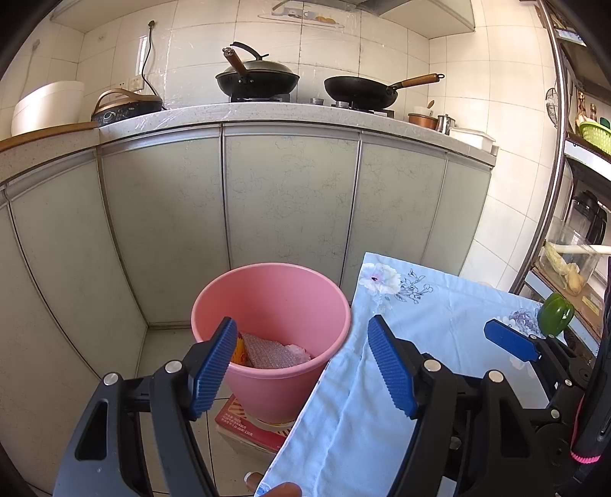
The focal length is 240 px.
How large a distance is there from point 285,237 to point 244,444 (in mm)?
581

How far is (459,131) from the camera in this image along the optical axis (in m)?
0.824

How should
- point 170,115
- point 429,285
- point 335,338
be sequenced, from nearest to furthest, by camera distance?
point 335,338 → point 429,285 → point 170,115

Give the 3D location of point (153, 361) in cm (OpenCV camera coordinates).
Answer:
(-54.5, 36.7, 67.1)

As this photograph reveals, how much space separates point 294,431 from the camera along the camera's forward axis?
0.176 meters

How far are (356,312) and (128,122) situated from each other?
689mm

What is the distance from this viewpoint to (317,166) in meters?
0.638

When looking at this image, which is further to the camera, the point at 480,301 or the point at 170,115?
the point at 170,115

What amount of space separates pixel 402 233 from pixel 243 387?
78.5 cm

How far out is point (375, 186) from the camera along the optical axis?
0.715 meters

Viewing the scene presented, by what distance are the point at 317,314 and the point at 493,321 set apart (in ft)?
0.979

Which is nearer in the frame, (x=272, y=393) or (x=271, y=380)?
(x=271, y=380)

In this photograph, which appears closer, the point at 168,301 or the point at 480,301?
the point at 480,301

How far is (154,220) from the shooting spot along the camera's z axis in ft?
1.897

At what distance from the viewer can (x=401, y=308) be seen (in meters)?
0.347

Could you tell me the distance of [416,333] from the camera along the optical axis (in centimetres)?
30.3

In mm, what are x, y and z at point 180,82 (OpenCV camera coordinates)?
(-590, -848, 772)

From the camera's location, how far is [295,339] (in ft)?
1.555

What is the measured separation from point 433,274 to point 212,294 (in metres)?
0.405

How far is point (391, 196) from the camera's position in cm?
75.0

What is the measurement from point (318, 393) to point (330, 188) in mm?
589

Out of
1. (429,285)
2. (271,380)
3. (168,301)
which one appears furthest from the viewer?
(168,301)

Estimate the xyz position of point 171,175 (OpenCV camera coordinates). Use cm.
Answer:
(-35.7, -22.8, 53.3)
